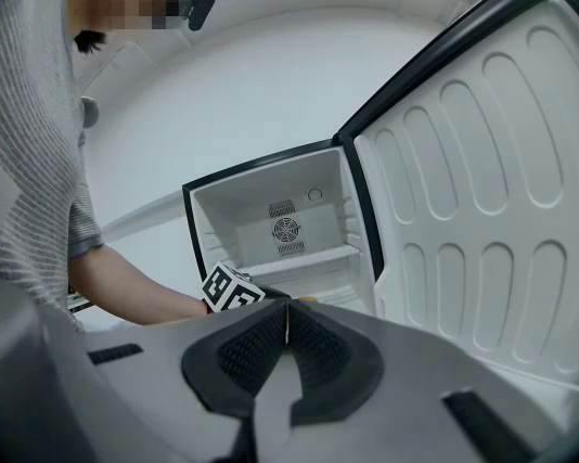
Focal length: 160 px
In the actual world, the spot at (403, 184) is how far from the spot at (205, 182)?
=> approx. 40.0 centimeters
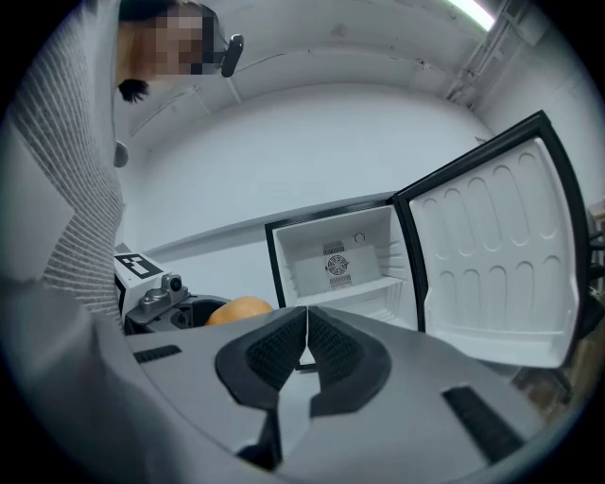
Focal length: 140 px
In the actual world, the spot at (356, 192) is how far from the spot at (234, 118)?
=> approx. 152.4 centimeters
